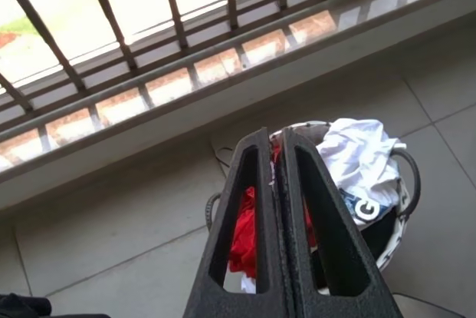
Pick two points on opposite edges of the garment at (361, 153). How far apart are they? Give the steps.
True size ≈ 21.8 cm
Endpoints: (343, 118), (390, 208)
Apparent size = √((390 - 343)² + (208 - 118)²) = 102 px
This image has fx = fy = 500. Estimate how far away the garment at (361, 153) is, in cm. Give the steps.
Depth = focal length · true size / apparent size = 500 · 21.8 / 102 = 106.9 cm
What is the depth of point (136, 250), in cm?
142.0
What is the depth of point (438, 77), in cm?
149.8
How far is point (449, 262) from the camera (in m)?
1.311
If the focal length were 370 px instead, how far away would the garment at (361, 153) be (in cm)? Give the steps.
Depth = focal length · true size / apparent size = 370 · 21.8 / 102 = 79.1 cm
